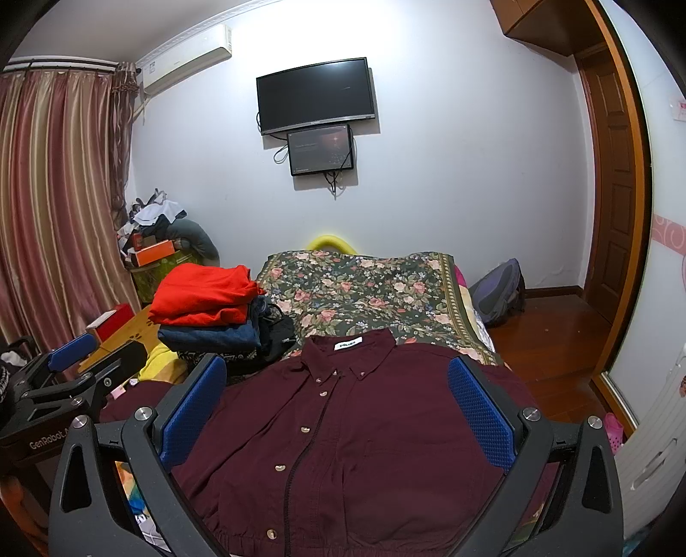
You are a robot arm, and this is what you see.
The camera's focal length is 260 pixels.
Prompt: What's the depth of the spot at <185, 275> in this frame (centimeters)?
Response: 59.0 cm, roughly.

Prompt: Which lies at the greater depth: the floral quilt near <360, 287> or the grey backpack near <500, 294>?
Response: The grey backpack, it's more distant.

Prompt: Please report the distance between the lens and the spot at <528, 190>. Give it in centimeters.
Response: The depth is 138.1 cm.

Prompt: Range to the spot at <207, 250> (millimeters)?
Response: About 1782 mm.

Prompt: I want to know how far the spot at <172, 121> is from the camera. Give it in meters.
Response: Roughly 1.511 m.

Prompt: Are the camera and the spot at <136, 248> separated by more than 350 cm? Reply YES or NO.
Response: NO.

